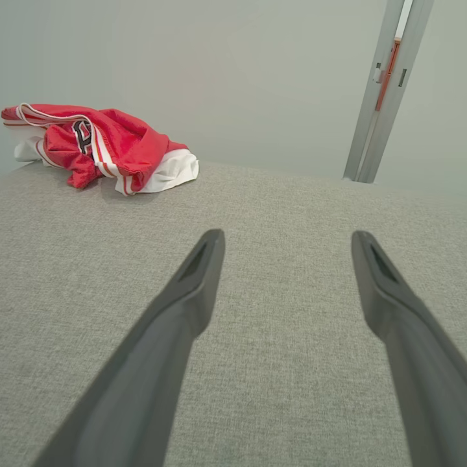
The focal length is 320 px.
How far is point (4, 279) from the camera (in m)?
0.232
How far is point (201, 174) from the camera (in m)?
0.408
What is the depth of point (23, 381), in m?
0.176
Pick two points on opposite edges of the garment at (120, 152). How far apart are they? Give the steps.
True size ≈ 22.6 cm
Endpoints: (18, 136), (197, 164)
Size in the image = √((197 − 18)² + (164 − 136)²) = 181 px
